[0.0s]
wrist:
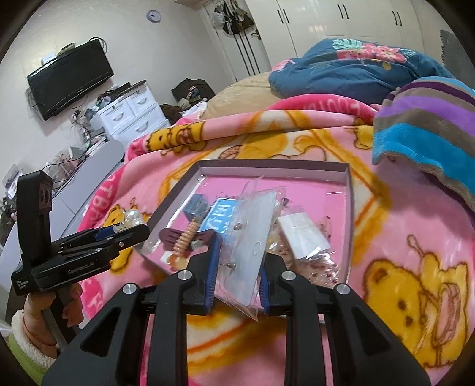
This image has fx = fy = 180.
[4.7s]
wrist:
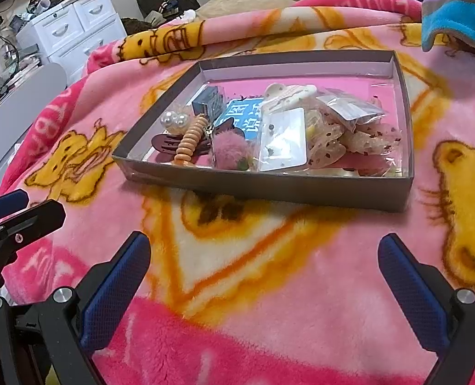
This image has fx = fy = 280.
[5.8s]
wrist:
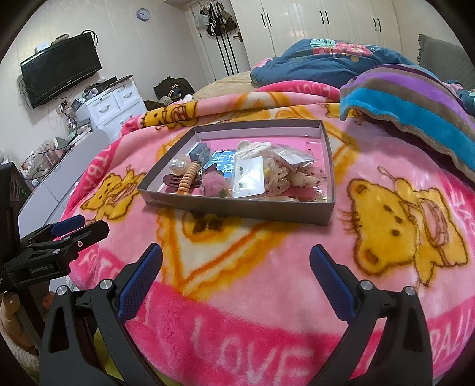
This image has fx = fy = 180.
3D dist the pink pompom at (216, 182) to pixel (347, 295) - 22.1 centimeters
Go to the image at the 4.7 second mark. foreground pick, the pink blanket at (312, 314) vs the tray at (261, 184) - the pink blanket
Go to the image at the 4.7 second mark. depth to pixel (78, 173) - 36.9 centimeters
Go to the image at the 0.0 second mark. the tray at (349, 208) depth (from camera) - 21.2 centimeters
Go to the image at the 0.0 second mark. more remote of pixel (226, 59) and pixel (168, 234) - pixel (226, 59)
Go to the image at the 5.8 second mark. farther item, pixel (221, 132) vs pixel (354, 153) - pixel (221, 132)
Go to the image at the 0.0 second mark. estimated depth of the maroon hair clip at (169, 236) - 28.5 centimeters
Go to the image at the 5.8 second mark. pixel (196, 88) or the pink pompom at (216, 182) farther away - pixel (196, 88)
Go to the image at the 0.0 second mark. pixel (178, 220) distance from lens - 33.0 centimeters
